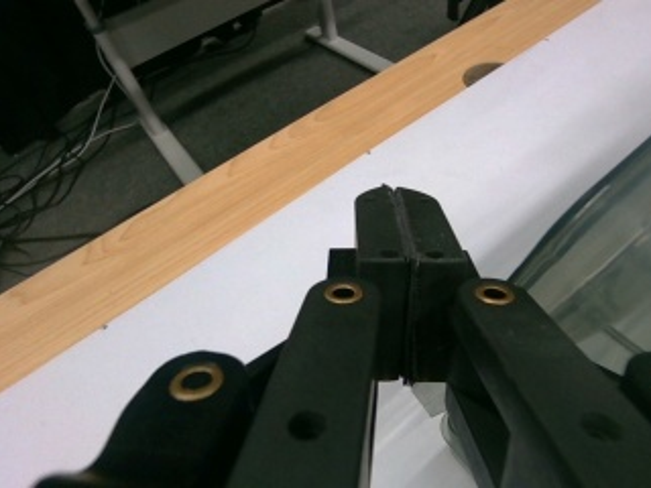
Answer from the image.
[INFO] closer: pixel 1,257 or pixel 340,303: pixel 340,303
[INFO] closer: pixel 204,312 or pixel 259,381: pixel 259,381
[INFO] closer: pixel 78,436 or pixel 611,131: pixel 78,436
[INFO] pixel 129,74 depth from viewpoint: 140.2 centimeters
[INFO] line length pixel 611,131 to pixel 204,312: 28.8 centimeters
